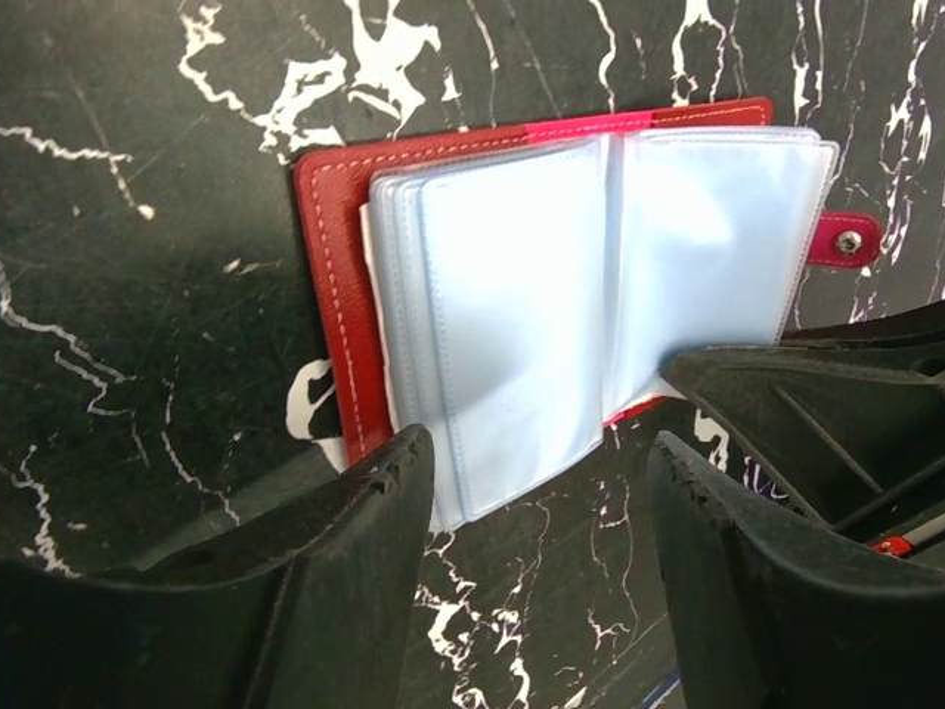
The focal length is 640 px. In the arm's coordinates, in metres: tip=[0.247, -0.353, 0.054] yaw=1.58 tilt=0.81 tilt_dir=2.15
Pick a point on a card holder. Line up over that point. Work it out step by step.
Card holder: at (583, 254)
Spot straight below the gripper: (481, 399)
Gap right in the image: about 0.035 m
Gap up in the image: about 0.032 m
Image right, in the arm's axes = (cos(yaw), sin(yaw)) = (cos(1.58), sin(1.58)) = (-0.009, 1.000)
Image up, in the arm's axes = (-sin(yaw), cos(yaw)) = (-1.000, -0.009)
Move = gap right * image right + gap up * image up = 0.035 * (-0.009, 1.000) + 0.032 * (-1.000, -0.009) = (-0.032, 0.035) m
Target = tip + move = (0.247, -0.353) + (-0.032, 0.035) = (0.215, -0.318) m
Length of the move = sqrt((-0.032)^2 + 0.035^2) = 0.047 m
Lined up before the move (within 0.02 m)? 0.047 >= 0.02, so no
